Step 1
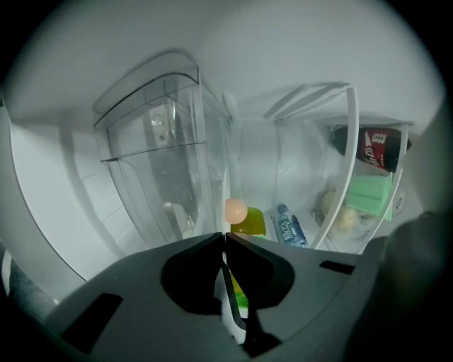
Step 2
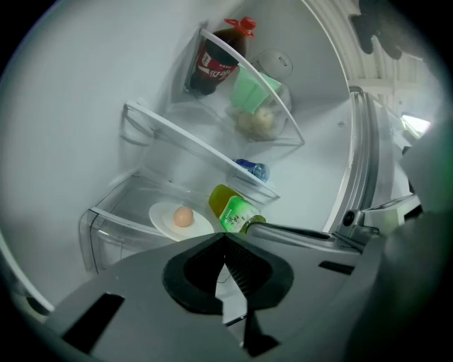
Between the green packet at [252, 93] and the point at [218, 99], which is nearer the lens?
the green packet at [252, 93]
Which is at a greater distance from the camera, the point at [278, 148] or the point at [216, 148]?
the point at [216, 148]
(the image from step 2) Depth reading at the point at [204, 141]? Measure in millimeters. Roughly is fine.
approx. 431 mm
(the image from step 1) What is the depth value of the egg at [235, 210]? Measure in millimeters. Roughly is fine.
approx. 152 mm
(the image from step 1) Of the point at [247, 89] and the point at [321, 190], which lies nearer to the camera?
the point at [247, 89]
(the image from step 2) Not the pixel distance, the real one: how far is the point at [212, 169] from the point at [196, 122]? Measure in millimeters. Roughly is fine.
approx. 212 mm
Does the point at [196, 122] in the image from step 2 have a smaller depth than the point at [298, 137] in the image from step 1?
no
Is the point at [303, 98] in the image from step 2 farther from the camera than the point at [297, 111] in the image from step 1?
yes
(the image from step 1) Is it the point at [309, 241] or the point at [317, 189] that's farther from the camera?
the point at [317, 189]
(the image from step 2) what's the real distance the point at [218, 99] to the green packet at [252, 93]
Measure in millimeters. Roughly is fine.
approx. 238 mm
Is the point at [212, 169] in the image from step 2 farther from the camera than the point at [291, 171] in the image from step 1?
yes
